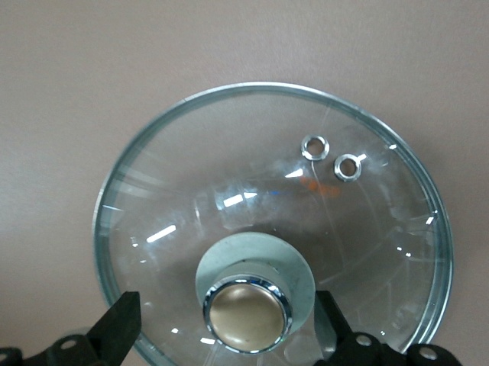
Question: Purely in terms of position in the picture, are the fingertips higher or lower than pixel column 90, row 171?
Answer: Lower

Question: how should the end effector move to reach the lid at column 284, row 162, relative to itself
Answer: Right by 34 millimetres / up by 75 millimetres / forward by 30 millimetres

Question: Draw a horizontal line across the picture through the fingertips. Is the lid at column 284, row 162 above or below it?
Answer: Above

